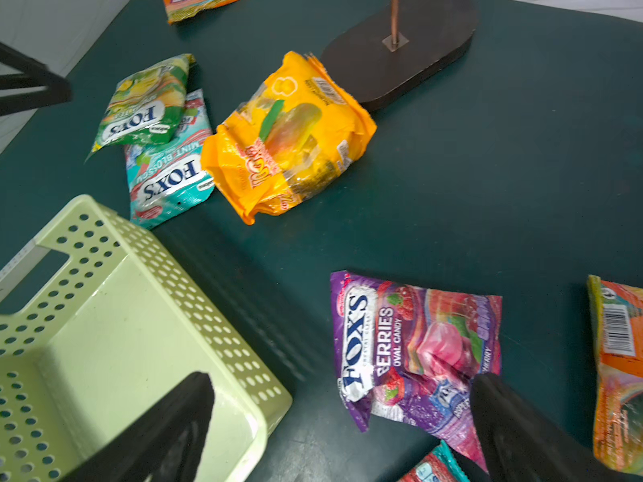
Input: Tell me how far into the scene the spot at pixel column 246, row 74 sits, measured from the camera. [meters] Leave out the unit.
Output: 0.424
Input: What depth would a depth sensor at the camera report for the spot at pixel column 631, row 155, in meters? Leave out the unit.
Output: 0.260
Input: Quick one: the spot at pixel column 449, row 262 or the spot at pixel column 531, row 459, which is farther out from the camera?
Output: spot at pixel column 449, row 262
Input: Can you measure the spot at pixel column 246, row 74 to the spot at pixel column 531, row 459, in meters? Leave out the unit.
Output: 0.493
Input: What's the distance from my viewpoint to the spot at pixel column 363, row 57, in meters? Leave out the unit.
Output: 0.359
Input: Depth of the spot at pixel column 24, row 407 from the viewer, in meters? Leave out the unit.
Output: 0.309
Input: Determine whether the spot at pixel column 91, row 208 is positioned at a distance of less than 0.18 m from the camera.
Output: nope
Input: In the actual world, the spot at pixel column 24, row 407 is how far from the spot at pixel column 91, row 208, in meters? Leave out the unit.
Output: 0.209
